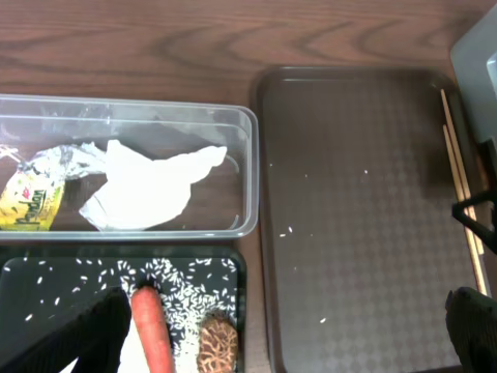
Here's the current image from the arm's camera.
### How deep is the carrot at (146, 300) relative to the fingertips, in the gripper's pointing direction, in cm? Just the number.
18.3

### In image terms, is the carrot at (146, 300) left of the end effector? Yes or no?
Yes

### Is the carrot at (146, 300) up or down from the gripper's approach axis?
down

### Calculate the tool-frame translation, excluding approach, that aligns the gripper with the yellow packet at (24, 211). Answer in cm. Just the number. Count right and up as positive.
[-26.0, -9.3]

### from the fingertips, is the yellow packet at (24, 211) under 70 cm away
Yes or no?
Yes

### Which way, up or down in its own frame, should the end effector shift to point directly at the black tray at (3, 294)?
down

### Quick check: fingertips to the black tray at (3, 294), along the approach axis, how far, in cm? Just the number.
19.0

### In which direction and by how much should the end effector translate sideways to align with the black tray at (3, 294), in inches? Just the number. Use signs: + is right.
-11.8

